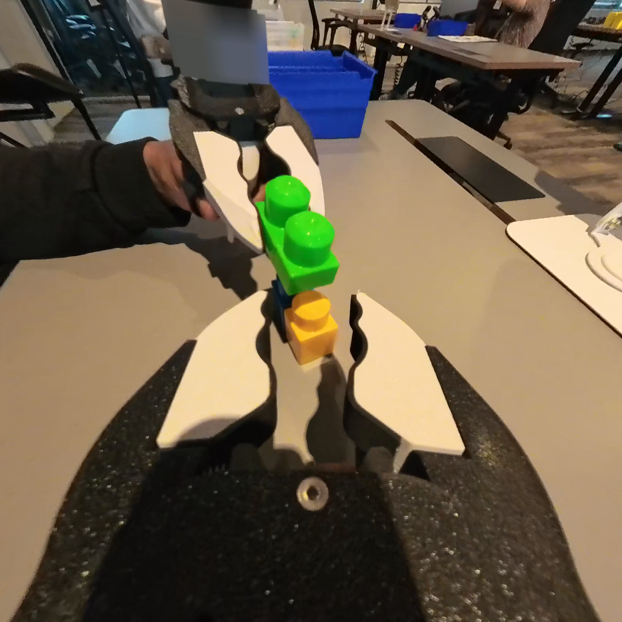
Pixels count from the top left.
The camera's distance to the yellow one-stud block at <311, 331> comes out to 0.187m.
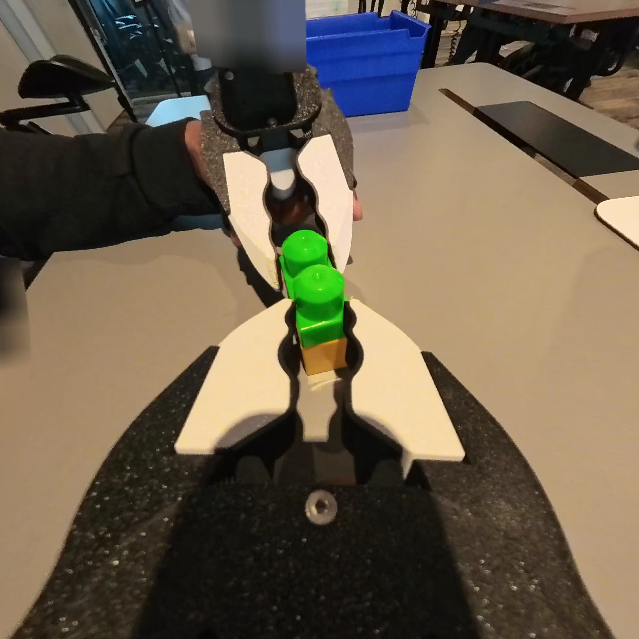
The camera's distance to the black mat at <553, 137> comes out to 0.381m.
